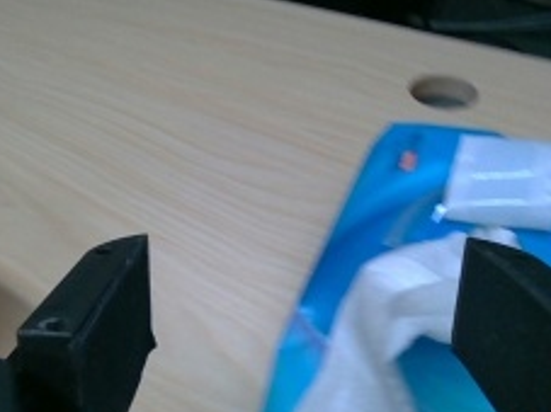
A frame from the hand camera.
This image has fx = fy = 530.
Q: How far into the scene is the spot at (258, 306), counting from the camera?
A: About 10.2 in.
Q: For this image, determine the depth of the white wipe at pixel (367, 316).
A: About 6.3 in.
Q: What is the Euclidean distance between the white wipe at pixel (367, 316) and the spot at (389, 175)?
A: About 3.3 in.
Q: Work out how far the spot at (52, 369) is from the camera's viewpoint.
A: About 2.5 in.
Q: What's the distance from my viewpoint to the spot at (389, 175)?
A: About 8.9 in.
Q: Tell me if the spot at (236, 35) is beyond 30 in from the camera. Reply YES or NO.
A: NO.
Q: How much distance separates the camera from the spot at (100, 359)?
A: About 2.8 in.
